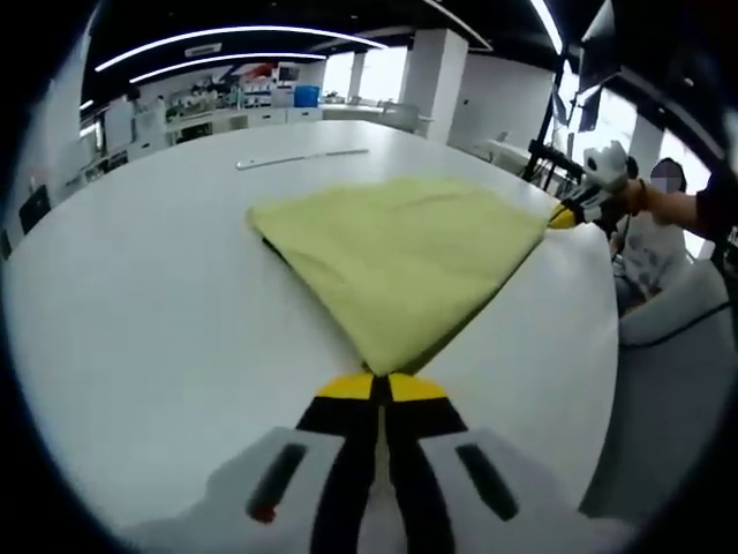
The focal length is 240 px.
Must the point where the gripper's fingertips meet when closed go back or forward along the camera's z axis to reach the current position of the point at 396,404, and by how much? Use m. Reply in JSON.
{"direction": "back", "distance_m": 0.040}

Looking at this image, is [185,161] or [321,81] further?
[321,81]

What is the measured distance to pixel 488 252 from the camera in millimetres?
241

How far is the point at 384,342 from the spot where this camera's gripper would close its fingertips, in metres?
0.017

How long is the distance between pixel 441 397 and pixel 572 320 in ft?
0.628

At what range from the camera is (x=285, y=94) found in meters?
2.016

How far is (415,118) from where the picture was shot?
2426 millimetres

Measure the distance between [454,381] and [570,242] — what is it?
37.8 cm

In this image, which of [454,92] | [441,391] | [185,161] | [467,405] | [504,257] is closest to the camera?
[441,391]

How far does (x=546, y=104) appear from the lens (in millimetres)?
2765

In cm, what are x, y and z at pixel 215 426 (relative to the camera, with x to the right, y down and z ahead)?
(-8.3, 7.8, 8.4)

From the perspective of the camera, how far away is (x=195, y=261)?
0.170m

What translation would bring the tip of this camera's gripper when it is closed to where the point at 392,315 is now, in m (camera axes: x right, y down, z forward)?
(0.012, -0.023, 0.029)

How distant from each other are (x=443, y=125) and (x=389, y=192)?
14.717 feet

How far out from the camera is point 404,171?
42.8cm

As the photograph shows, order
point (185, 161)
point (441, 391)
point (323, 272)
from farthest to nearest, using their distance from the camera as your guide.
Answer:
point (185, 161) → point (323, 272) → point (441, 391)

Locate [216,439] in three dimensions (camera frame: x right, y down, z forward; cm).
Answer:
(-8.1, 8.3, 7.9)

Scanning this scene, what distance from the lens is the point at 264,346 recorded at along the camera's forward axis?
0.128m

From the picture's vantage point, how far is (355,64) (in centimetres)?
421.3

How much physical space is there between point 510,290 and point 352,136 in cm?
65.2

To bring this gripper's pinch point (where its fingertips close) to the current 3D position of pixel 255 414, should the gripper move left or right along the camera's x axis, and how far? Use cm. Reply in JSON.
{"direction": "left", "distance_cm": 6.0}

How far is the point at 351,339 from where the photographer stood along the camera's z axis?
141mm

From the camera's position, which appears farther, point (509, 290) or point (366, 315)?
point (509, 290)

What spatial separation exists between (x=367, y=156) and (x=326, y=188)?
0.227m

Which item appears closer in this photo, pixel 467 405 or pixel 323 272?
pixel 467 405

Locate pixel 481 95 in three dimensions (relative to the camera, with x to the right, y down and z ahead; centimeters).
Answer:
(200.6, -345.3, 349.6)

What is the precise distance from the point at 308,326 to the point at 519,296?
18.2cm
